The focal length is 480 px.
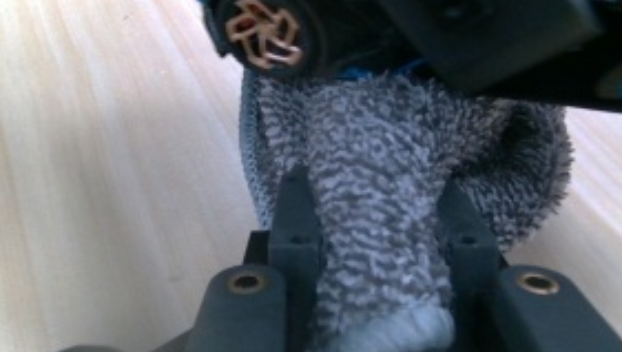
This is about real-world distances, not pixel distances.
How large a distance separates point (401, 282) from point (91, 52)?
0.21m

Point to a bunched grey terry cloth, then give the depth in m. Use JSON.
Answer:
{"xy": [406, 167], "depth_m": 0.083}

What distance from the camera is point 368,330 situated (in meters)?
0.07

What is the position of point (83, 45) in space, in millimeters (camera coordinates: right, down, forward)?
(-110, -63, 233)

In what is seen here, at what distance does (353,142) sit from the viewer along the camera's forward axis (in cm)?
8.6

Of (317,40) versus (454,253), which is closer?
(454,253)

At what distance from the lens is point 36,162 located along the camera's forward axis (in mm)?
193

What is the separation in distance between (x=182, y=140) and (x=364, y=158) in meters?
0.13

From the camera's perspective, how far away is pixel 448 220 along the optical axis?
0.268 ft

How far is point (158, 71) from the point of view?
0.22m

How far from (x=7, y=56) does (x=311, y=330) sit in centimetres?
22.8

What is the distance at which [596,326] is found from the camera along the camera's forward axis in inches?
2.36

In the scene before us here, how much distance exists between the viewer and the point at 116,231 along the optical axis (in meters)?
0.17

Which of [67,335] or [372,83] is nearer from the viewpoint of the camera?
[372,83]

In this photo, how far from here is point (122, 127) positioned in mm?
202

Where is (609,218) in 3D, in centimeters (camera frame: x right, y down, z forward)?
(10.8, 1.5, 17.0)

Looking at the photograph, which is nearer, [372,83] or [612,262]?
[372,83]
